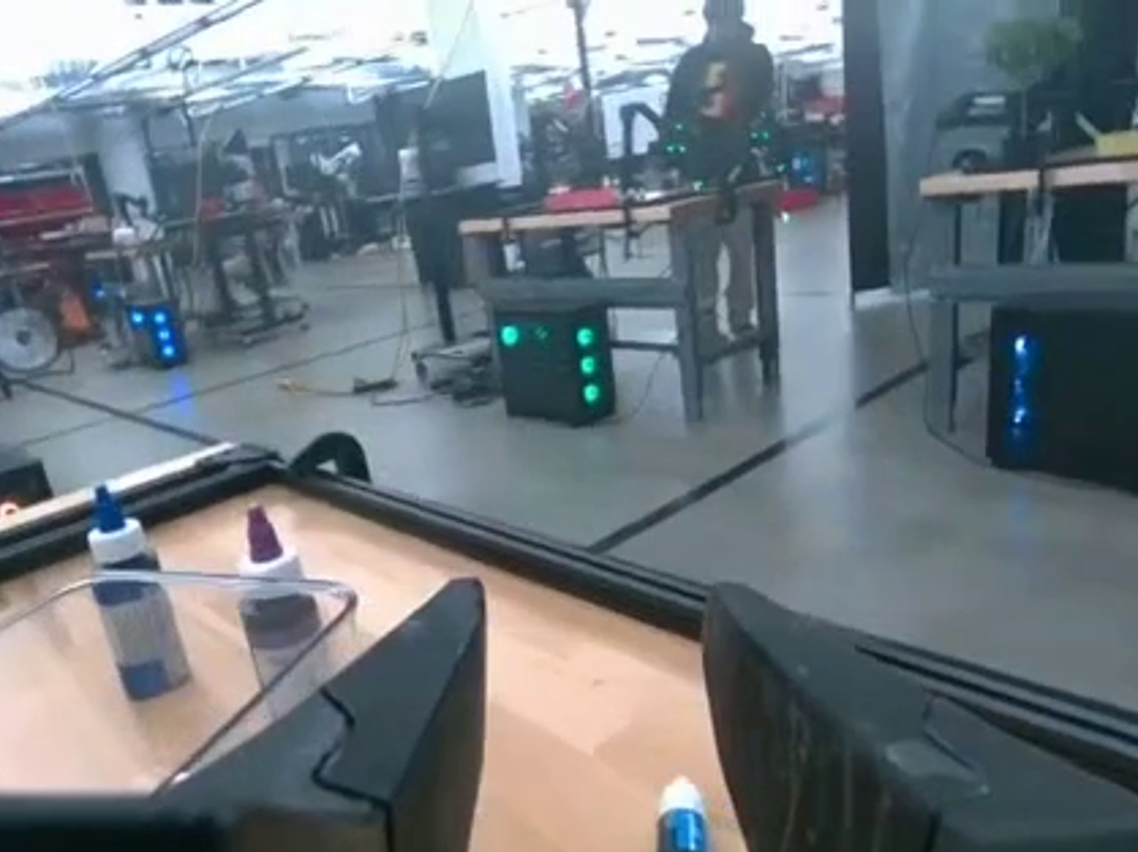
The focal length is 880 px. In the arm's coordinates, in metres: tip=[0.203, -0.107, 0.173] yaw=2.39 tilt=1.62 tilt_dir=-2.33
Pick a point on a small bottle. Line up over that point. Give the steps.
Small bottle: at (684, 847)
Going straight down, the gripper lands: below the image
Error right in the image ≈ 0.025 m
Error up in the image ≈ 0.152 m
Image right, in the arm's axes = (cos(yaw), sin(yaw)) = (cos(2.39), sin(2.39)) = (-0.731, 0.683)
Image up, in the arm's axes = (-sin(yaw), cos(yaw)) = (-0.683, -0.731)
Move = error right · image right + error up · image up = 0.025 · (-0.731, 0.683) + 0.152 · (-0.683, -0.731) = (-0.122, -0.094) m
New position = tip + move = (0.203, -0.107) + (-0.122, -0.094) = (0.081, -0.201) m
Distance to move = √((-0.122)² + (-0.094)²) = 0.154 m
Lined up already (within 0.02 m)? 0.154 ≥ 0.02, so no
